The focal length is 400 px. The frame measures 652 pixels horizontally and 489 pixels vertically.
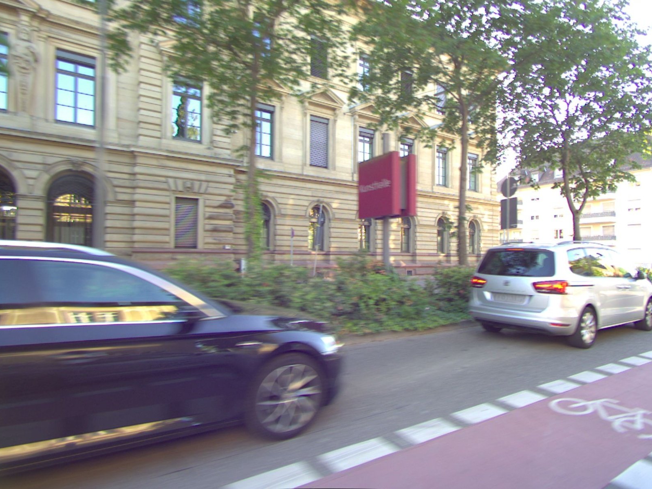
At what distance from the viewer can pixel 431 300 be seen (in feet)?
31.3

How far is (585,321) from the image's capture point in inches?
261

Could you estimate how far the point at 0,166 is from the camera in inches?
583

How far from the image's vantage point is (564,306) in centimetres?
625

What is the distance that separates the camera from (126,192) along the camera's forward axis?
16.5m

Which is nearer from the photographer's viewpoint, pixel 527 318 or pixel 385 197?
pixel 527 318

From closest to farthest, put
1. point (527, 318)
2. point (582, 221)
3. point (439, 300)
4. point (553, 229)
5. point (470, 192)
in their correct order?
point (527, 318), point (439, 300), point (470, 192), point (582, 221), point (553, 229)

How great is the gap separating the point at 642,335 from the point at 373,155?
6.13 metres

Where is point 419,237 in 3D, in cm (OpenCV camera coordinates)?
(634, -47, 2700)

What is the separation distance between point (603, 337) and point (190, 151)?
629 inches

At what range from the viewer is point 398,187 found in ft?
28.0

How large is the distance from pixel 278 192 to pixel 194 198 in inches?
184

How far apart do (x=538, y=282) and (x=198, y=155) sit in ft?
49.6

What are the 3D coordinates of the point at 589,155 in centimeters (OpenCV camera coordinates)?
(1064, -346, 1609)

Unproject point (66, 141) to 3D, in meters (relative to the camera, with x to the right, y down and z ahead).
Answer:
(-9.87, -3.78, 15.43)

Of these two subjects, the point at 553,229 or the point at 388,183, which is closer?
the point at 388,183

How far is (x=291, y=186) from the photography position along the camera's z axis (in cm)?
2155

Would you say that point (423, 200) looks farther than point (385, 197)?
Yes

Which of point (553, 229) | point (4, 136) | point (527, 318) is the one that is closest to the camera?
point (527, 318)

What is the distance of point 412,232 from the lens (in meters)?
26.8

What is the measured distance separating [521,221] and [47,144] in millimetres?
57143

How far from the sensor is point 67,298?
3.15 m

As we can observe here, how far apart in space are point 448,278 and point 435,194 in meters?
19.6
